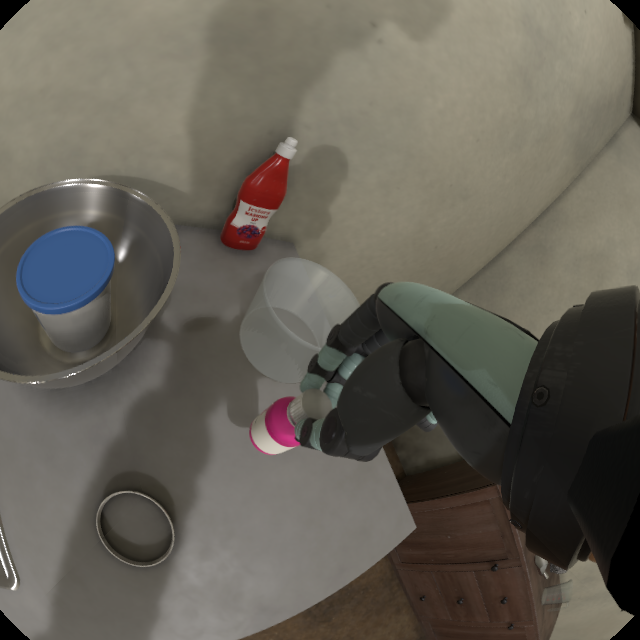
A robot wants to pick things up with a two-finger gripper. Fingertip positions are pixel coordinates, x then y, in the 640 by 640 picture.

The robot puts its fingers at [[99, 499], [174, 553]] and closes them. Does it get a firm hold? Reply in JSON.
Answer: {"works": true}

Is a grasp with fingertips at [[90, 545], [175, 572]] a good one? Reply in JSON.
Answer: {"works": false, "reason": "slips"}

